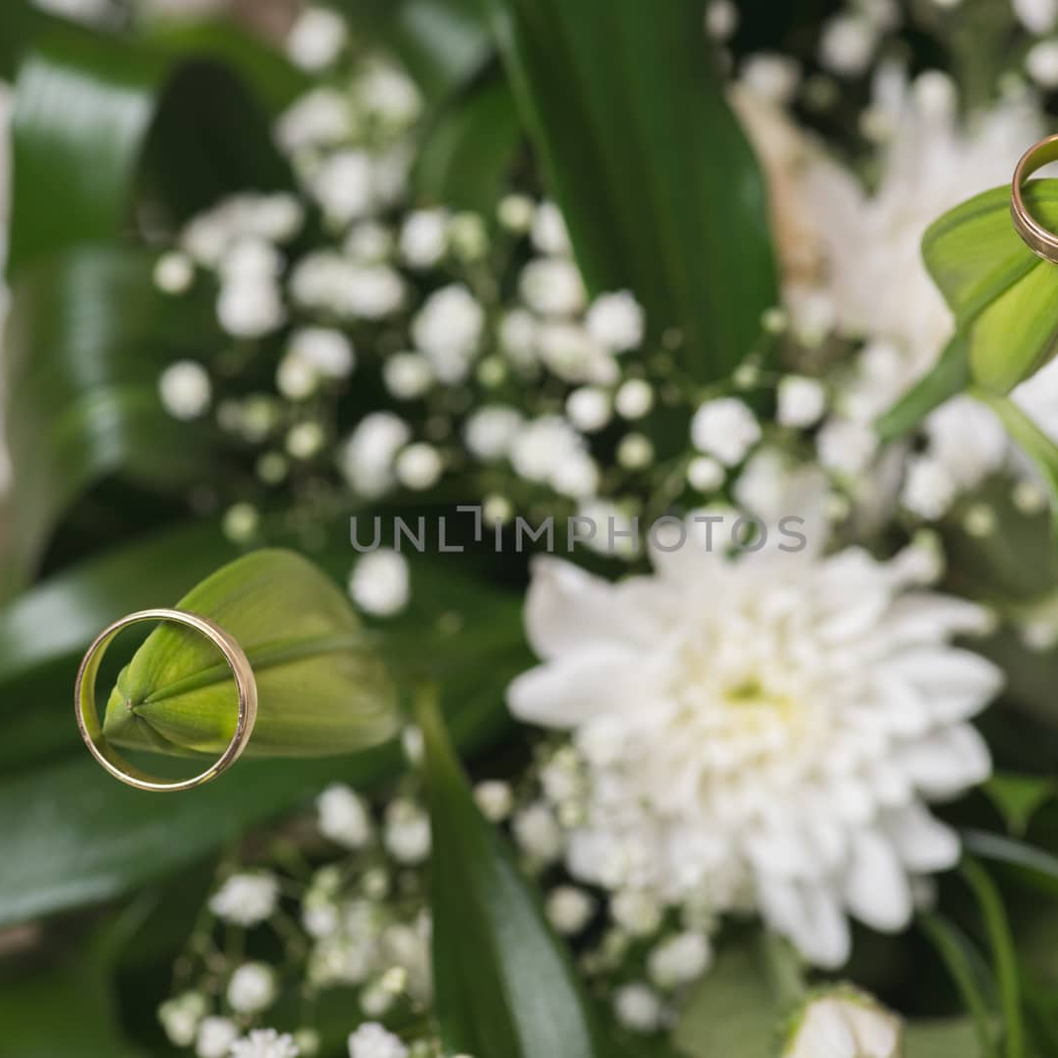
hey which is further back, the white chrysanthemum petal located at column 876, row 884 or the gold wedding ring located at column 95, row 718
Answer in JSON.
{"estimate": "white chrysanthemum petal"}
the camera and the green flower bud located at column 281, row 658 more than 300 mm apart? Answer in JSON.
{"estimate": false}
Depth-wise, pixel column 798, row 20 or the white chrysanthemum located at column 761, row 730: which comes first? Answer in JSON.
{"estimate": "white chrysanthemum located at column 761, row 730"}
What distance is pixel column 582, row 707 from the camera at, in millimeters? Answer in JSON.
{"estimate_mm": 231}
